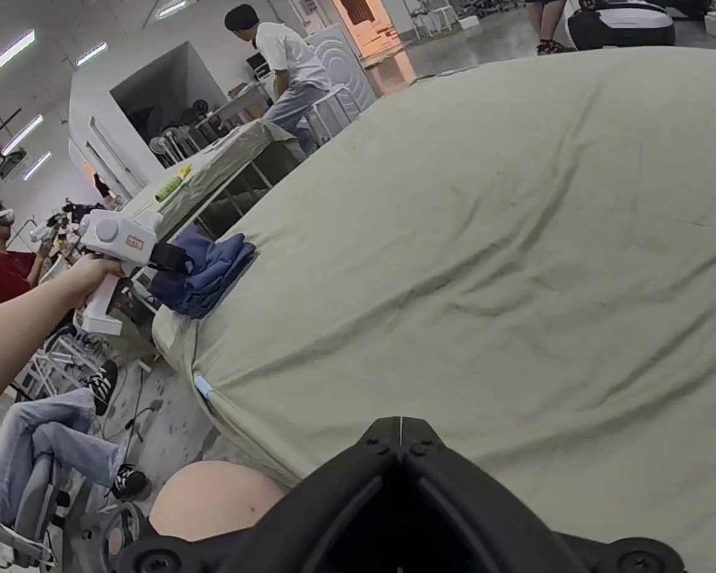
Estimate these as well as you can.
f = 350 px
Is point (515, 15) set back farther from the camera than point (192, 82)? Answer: no
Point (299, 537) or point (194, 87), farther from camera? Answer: point (194, 87)
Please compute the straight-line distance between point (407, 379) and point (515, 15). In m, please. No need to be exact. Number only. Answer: 6.3
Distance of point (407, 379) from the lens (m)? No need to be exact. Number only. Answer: 0.3
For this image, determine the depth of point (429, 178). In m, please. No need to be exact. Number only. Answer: 0.6
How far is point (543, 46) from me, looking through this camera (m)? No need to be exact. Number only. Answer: 2.0
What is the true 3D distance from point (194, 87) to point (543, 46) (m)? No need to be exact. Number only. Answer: 7.0
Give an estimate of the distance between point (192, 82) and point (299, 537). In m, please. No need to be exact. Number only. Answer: 8.4
